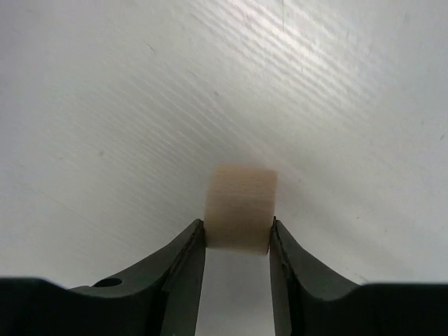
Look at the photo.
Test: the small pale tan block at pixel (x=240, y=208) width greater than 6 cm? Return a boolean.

False

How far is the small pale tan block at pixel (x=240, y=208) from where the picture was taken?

Approximately 13.3 cm.

